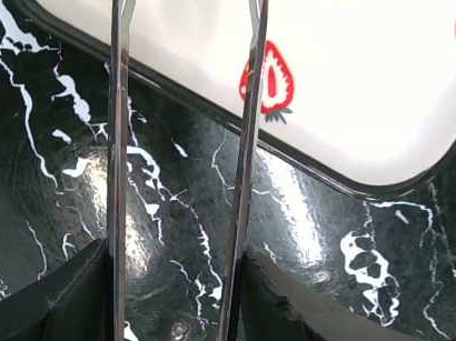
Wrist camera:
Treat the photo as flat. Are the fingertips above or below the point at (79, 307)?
above

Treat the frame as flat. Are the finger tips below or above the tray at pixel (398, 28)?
below

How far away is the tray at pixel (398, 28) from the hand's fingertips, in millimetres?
about 182 millimeters

